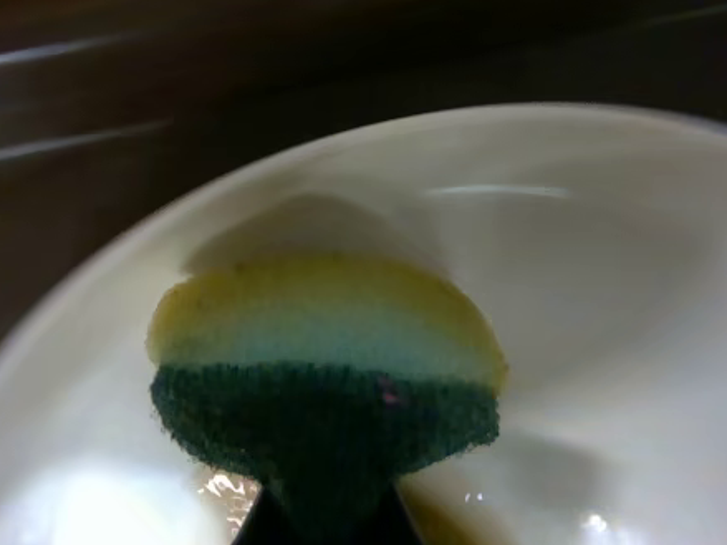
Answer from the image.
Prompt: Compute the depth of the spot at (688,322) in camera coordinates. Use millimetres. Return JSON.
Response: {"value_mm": 99}

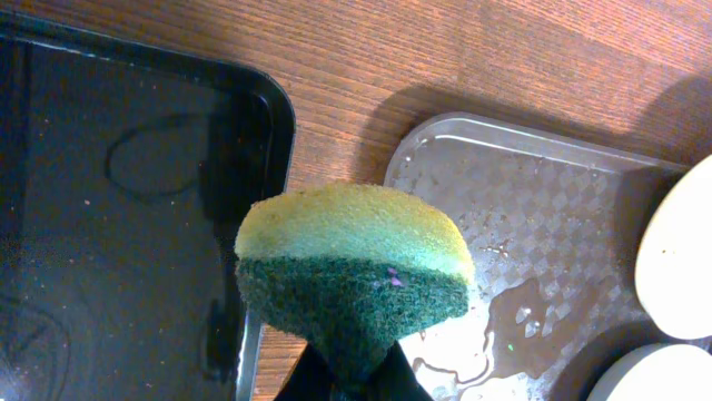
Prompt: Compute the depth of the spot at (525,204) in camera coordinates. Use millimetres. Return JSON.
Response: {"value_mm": 268}

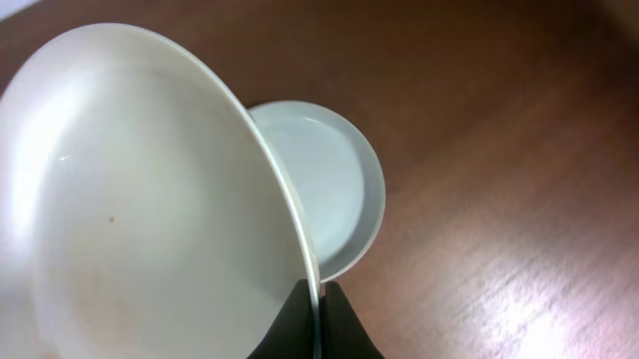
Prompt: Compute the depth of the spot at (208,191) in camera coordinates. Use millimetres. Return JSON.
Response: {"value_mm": 136}

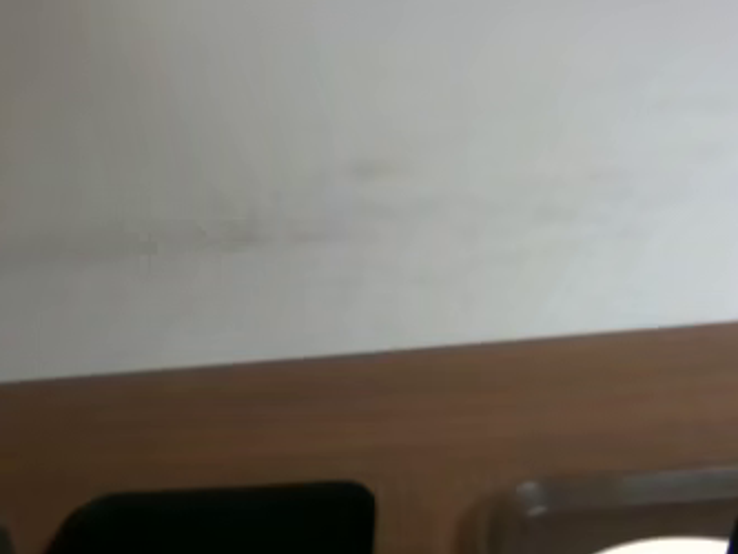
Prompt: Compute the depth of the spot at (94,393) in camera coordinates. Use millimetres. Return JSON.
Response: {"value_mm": 647}

